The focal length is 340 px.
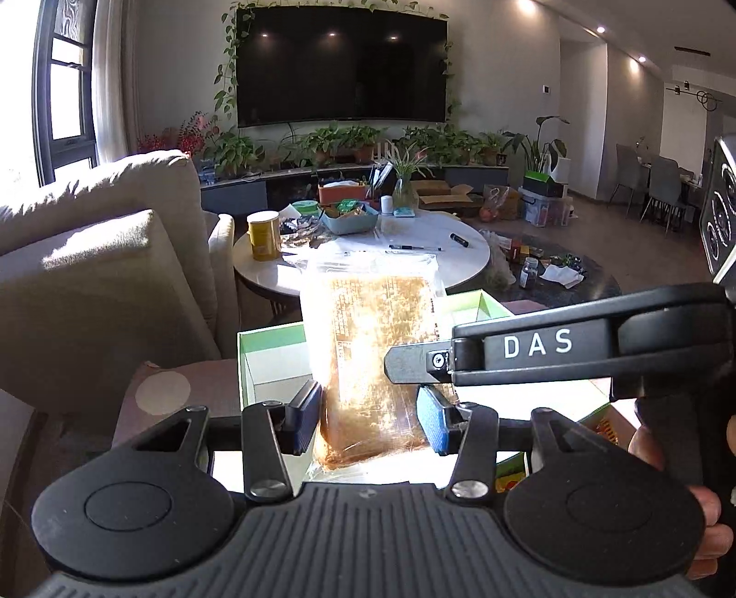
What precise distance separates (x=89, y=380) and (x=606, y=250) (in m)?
3.063

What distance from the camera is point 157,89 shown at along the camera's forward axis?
1.644 m

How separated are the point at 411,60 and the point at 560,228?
5.994 feet

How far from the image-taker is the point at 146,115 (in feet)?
5.599

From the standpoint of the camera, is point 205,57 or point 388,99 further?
point 388,99

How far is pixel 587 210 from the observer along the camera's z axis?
127.16 inches

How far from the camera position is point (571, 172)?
11.384 feet

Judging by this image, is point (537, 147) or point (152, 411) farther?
point (537, 147)

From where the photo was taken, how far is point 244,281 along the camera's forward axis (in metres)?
0.811

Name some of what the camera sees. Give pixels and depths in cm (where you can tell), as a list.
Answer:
- dark television (341, 65): 198.7 cm
- beige sofa (92, 258): 30.4 cm
- yellow can (263, 235): 85.6 cm
- pen (416, 248)
- round white table (469, 258): 88.0 cm

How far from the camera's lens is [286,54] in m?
1.829

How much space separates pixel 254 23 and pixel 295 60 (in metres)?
0.425

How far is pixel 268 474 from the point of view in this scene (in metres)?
0.066

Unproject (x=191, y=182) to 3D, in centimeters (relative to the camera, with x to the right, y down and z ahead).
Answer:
(-26.7, -18.9, 45.0)

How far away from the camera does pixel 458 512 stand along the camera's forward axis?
0.053 metres

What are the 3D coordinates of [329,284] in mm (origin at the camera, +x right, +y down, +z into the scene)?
(-18, -11, 164)

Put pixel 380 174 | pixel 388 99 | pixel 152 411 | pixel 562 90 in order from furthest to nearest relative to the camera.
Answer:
1. pixel 562 90
2. pixel 388 99
3. pixel 380 174
4. pixel 152 411

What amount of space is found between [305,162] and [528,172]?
5.926 feet
